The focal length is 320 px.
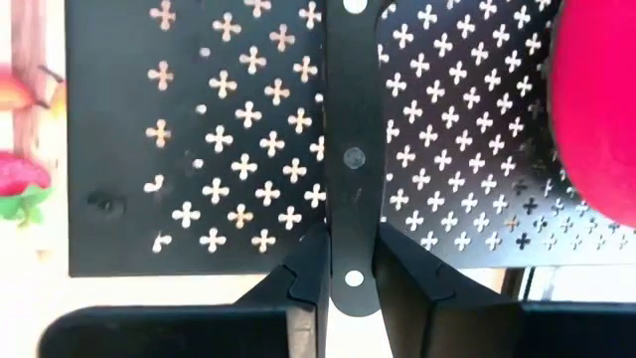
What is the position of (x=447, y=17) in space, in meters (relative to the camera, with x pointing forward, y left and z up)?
(0.107, -0.041, 0.054)

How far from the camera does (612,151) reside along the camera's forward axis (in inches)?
4.20

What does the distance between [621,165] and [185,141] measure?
138mm

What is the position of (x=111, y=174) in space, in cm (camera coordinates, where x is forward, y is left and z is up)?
(8.7, 5.8, 0.1)

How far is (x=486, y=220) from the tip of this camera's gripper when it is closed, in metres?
0.057

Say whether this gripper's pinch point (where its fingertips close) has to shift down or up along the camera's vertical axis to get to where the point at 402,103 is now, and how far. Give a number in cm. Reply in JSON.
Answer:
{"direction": "up", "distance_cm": 4.4}

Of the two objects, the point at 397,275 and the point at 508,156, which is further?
the point at 508,156

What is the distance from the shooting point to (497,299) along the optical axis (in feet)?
0.192

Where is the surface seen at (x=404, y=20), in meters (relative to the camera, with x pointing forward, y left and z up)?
(0.102, -0.026, 0.051)

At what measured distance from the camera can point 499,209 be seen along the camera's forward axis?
0.128 meters

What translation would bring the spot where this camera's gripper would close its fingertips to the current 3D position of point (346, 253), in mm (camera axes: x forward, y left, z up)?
(-11, 4, -4)

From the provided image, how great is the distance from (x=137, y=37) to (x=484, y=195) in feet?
0.412

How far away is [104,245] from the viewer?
0.296 feet

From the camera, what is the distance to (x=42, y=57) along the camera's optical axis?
7.34 inches

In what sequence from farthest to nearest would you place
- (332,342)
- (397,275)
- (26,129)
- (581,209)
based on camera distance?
(332,342) > (26,129) > (581,209) > (397,275)

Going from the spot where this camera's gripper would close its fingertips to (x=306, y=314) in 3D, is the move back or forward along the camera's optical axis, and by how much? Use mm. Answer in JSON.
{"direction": "back", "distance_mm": 59}

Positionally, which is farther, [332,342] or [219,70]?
[332,342]

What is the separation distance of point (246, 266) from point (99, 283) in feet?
0.589

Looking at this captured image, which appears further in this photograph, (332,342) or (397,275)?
(332,342)

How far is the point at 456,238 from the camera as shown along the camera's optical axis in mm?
125

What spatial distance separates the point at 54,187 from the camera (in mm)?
200

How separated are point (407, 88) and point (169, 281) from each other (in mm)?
215

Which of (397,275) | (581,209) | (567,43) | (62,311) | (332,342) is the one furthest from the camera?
(332,342)

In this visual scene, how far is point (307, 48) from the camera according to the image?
95 mm

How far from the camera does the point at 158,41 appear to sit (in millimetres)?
84

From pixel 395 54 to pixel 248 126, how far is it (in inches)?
2.03

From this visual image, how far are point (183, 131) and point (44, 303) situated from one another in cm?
21.3
